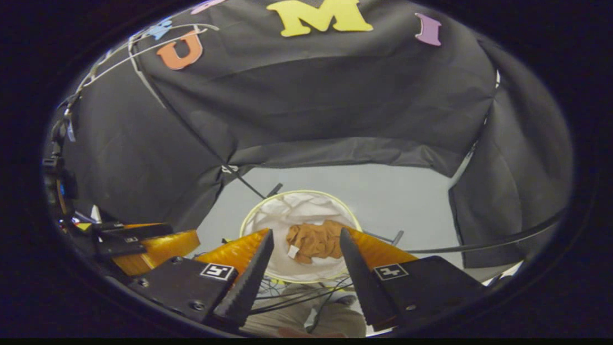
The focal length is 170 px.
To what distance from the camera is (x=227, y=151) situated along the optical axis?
3.665 feet

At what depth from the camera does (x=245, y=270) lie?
80 millimetres

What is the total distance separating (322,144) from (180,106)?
94.5 cm

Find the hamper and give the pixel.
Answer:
(261, 213)

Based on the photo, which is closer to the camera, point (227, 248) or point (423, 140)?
point (227, 248)

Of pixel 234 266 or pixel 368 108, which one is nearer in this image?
pixel 234 266

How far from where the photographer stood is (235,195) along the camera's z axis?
3.953ft

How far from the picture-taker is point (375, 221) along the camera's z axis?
0.81 metres

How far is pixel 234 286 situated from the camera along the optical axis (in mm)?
60

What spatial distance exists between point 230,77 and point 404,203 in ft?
3.96

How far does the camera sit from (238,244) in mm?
115

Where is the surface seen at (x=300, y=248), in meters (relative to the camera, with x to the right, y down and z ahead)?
(-0.025, 0.383, 0.686)

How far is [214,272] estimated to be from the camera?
0.208ft

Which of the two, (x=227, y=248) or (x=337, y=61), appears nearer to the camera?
(x=227, y=248)

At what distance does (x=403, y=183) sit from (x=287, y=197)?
0.69 metres

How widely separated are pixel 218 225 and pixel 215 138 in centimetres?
76.1

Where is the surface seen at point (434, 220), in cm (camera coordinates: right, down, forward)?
(72.6, 29.1, 69.0)

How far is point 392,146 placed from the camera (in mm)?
981
